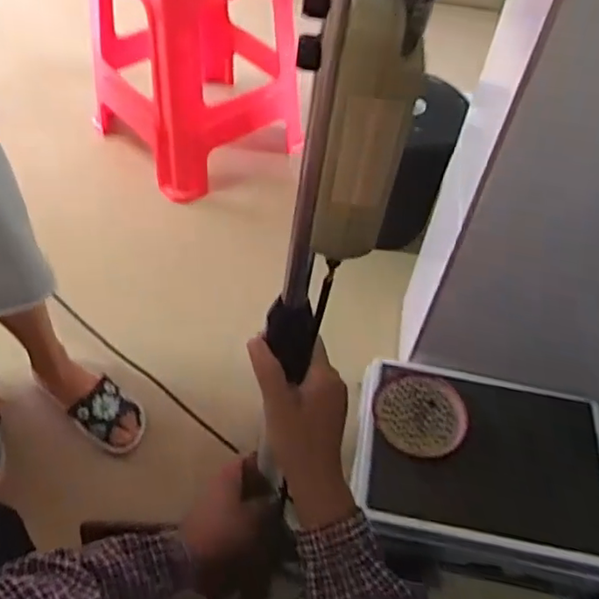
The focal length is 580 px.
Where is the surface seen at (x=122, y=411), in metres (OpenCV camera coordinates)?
(-0.290, 0.183, 0.950)

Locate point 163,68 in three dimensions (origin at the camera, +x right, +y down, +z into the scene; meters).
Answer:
(-0.267, -0.452, 1.139)

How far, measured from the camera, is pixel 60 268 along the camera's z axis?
2120 mm

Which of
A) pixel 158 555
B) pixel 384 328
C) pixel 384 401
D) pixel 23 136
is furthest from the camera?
pixel 23 136

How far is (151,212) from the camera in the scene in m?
2.042

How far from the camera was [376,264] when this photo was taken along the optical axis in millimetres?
1149

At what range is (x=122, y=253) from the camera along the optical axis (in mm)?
2108

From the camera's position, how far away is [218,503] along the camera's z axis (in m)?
0.585

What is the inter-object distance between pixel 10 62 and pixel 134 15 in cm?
75.6

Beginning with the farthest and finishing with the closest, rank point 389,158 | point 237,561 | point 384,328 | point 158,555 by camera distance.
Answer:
point 384,328
point 237,561
point 158,555
point 389,158

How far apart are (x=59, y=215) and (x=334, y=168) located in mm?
1989

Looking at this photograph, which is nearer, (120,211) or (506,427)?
(506,427)

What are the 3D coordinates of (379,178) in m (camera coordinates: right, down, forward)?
(0.041, -0.061, 0.294)

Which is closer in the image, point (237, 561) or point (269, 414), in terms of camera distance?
point (269, 414)

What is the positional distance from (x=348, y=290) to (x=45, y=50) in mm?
1397

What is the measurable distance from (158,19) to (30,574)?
1011mm

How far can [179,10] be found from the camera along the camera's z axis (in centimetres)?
108.3

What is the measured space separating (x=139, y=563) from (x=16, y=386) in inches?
24.71

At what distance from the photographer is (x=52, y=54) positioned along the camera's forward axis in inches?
73.67

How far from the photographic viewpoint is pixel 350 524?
0.415 meters

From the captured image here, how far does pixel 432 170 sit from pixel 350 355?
398mm

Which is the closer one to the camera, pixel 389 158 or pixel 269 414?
pixel 389 158

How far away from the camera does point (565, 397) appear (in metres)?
0.978
